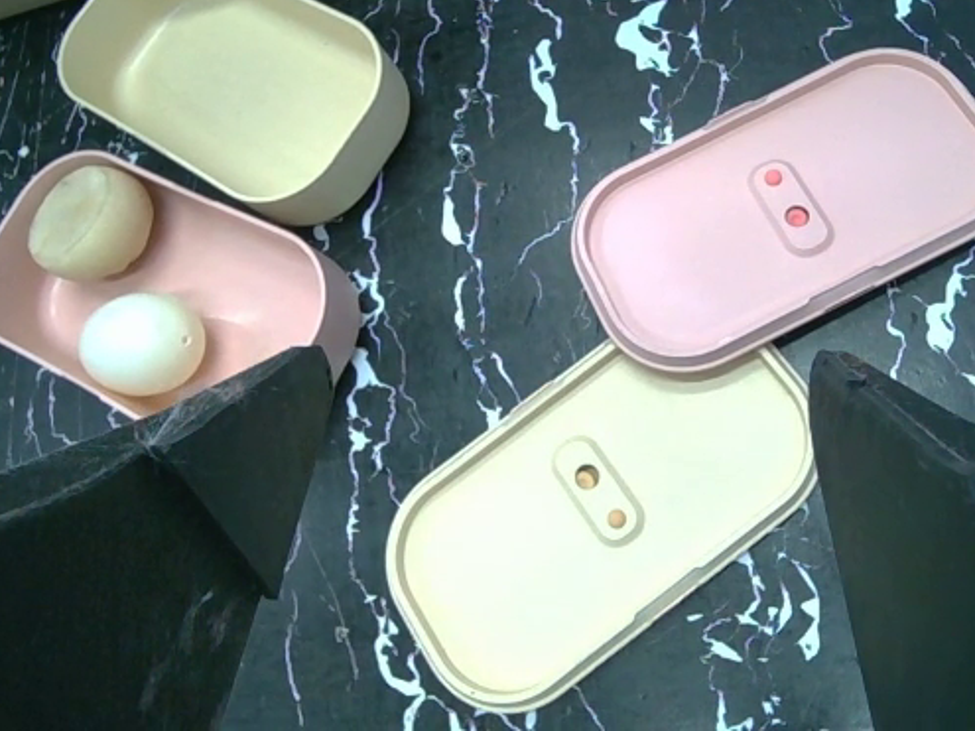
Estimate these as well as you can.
the pink lid at pixel (840, 180) separation from fingertips (centimeters): 25.2
the egg at pixel (142, 332) left-right offset (centimeters; count right as positive): -19.6
gripper advance to level with the egg at pixel (142, 332) (centimeters): 14.0
